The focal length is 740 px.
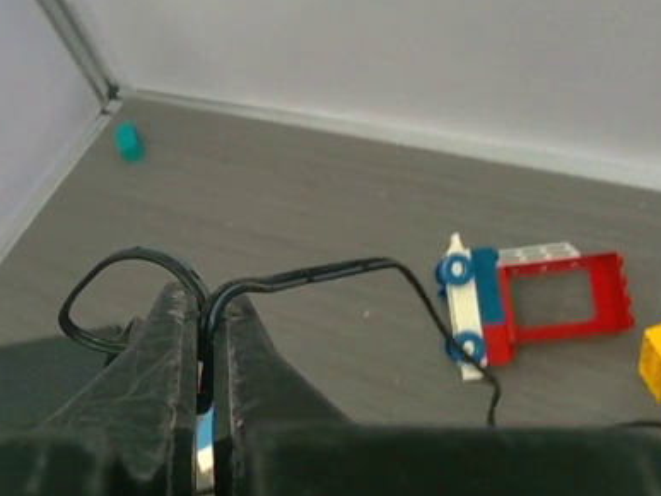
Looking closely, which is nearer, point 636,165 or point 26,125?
point 636,165

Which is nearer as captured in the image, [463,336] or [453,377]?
[463,336]

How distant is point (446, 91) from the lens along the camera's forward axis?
2.581 ft

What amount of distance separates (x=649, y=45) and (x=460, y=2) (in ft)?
0.528

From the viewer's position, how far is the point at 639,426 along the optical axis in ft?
2.013

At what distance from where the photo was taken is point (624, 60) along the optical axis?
66.8 centimetres

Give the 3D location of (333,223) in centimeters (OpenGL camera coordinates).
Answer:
(0.1, 2.7, -79.8)

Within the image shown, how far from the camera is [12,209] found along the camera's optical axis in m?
0.963

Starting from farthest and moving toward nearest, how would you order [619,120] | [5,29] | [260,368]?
[5,29] > [619,120] > [260,368]

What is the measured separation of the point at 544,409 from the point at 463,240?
18.4 centimetres

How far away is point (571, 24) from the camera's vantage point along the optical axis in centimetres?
66.1

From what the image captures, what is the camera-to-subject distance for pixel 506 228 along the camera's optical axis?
746 mm

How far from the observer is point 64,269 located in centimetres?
84.9

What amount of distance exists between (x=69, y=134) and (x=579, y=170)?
26.68 inches

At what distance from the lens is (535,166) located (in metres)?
0.782

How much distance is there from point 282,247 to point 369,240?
0.306ft

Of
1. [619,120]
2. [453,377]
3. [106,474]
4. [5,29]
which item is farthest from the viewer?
[5,29]

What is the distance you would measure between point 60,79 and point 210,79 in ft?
0.747

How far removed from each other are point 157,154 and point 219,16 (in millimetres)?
197

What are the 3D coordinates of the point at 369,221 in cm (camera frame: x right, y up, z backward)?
(3.8, 2.8, -78.8)

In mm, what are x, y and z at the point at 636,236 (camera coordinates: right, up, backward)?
(272, 11, -711)

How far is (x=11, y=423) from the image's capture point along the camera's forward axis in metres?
0.709
